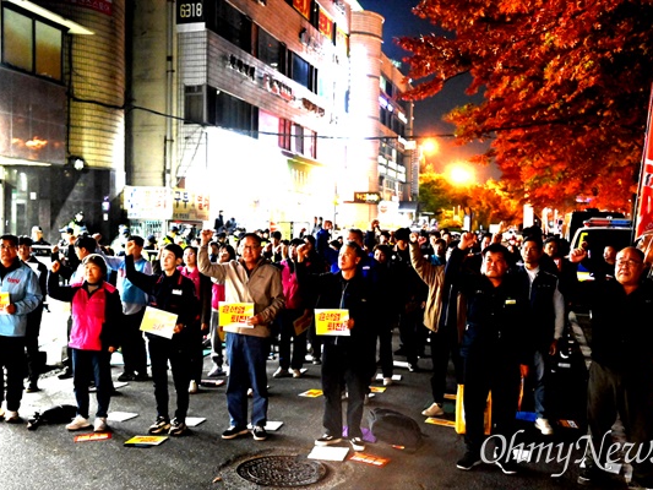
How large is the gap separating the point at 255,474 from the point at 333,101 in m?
47.8

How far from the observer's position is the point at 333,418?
21.5 ft

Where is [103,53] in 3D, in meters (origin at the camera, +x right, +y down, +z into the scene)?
(-8.74, -7.52, 25.88)

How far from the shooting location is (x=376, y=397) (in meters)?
8.54

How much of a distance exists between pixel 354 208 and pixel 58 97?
148 ft

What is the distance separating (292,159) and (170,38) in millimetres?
14414

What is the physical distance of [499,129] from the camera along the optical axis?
18.3m

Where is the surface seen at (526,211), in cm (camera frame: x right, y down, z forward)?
(1285, -217, 4265)

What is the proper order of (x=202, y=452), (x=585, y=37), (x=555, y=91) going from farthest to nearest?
(x=555, y=91), (x=585, y=37), (x=202, y=452)

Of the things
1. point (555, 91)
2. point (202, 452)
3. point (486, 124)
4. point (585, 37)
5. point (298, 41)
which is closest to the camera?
point (202, 452)

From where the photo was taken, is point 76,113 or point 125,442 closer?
point 125,442

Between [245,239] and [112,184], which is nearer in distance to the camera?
[245,239]

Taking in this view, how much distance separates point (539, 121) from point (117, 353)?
41.0ft

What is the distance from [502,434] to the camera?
6.46 metres

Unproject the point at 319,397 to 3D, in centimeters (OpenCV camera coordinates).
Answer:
(-9, 195, 846)

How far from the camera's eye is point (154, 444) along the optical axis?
21.3 feet

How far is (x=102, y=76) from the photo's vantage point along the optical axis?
2601 centimetres

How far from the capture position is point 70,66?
25.0m

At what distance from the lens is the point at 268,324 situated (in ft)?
22.6

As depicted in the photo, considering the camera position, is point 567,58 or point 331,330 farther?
point 567,58

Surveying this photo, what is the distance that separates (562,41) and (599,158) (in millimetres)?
8744

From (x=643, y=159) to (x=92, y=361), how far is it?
349 inches

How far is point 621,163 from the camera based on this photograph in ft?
72.6
